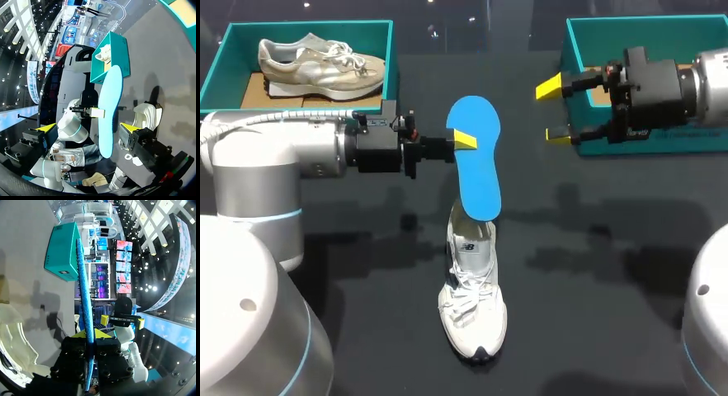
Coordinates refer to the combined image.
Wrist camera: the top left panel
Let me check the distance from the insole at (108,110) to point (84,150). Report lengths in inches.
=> 60.5 inches
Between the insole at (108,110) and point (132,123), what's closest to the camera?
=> the insole at (108,110)
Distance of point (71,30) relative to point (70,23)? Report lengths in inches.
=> 27.6 inches
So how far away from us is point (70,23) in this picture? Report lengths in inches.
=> 188.3 inches
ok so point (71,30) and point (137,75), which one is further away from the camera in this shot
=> point (71,30)
